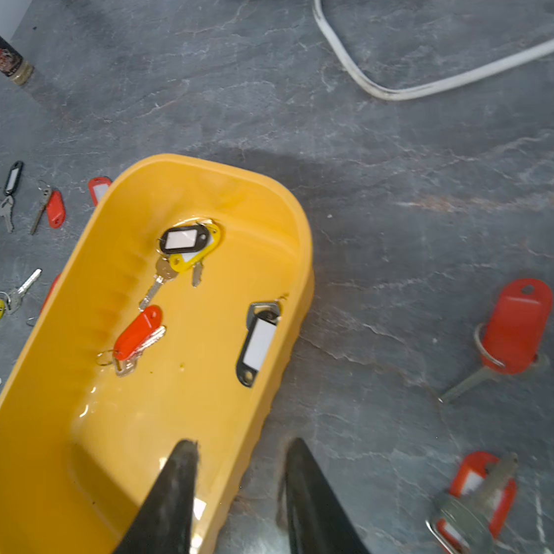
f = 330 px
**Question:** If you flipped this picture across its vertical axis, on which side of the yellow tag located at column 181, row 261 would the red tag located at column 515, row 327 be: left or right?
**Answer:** left

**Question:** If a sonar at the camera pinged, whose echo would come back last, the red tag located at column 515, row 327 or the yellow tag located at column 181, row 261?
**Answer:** the yellow tag

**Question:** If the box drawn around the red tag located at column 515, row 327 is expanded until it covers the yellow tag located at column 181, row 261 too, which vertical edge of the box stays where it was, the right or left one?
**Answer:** right

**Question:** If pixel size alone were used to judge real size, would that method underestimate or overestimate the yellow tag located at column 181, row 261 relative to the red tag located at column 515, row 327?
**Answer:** underestimate

